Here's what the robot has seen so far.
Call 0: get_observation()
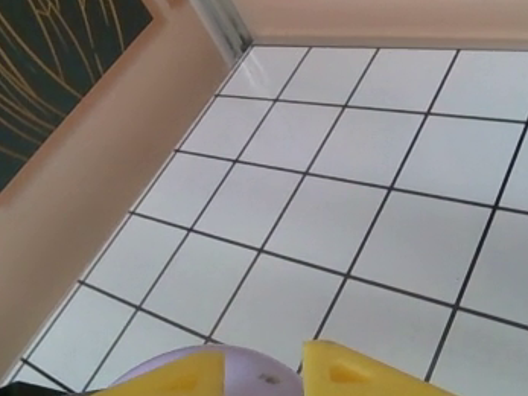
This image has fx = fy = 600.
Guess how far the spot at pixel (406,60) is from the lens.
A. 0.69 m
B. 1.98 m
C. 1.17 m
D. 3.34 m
A
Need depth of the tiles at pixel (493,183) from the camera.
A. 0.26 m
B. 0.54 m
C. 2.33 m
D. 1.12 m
B
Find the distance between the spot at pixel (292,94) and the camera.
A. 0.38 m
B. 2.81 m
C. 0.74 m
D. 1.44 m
C
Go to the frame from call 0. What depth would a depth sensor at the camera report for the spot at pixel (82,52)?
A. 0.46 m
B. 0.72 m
B
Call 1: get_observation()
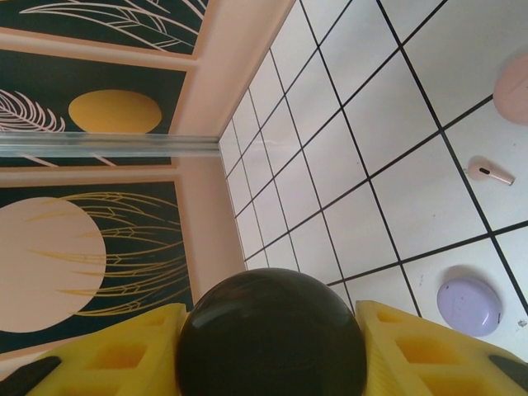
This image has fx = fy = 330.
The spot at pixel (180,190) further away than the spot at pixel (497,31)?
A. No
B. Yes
B
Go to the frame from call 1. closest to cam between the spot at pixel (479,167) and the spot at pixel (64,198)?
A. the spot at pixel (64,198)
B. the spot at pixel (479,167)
B
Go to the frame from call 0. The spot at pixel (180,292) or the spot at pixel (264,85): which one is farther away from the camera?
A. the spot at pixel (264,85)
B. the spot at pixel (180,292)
A
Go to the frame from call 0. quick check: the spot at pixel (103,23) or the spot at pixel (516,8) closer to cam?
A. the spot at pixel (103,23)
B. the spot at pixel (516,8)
B
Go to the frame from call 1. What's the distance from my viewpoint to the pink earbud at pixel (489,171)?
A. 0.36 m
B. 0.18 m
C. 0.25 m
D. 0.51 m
C
